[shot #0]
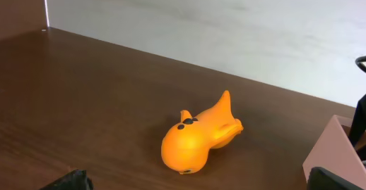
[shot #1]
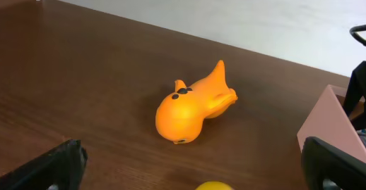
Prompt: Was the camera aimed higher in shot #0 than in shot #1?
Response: Yes

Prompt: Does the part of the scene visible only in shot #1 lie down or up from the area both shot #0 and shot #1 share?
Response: Down

